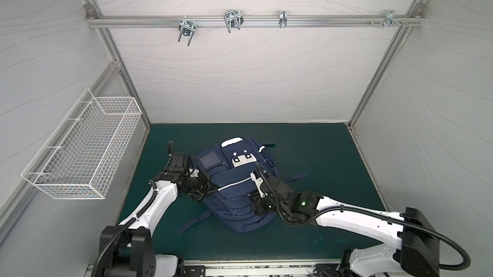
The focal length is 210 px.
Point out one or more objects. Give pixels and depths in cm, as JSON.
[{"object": "white wire basket", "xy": [100, 128], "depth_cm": 77.6}]
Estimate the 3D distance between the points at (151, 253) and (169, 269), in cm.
23.1
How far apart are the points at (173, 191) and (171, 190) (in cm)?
1.2
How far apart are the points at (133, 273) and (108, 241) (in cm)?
8.0
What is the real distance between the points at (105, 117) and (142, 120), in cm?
39.3
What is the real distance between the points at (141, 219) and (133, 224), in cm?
1.8
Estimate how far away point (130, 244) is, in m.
0.459
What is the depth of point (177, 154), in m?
0.702
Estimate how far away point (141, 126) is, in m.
1.234
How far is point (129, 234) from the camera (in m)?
0.446
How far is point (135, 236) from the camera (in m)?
0.419
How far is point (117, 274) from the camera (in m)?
0.416
